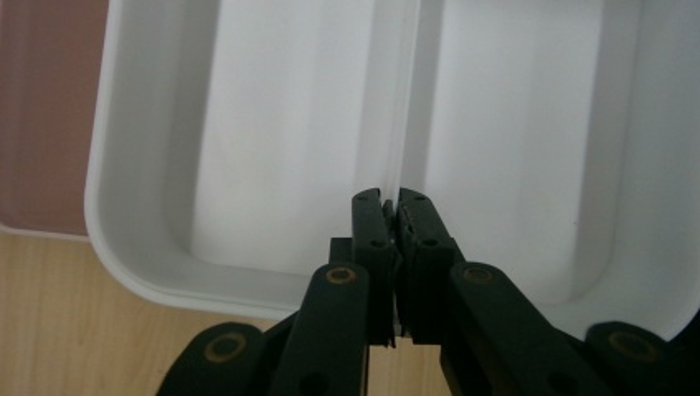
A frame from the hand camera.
farther target (the point at <418, 319>, the point at <375, 358>):
the point at <375, 358>
lens-to-point at <38, 251> distance:
324mm
depth at the point at <106, 344>:
312mm
camera range to the point at <122, 345>:
310mm
camera range to the point at <431, 355>:
274mm
viewer distance to the point at <103, 317>:
313mm
real distance the point at <103, 317> to the point at <38, 251>:
88mm
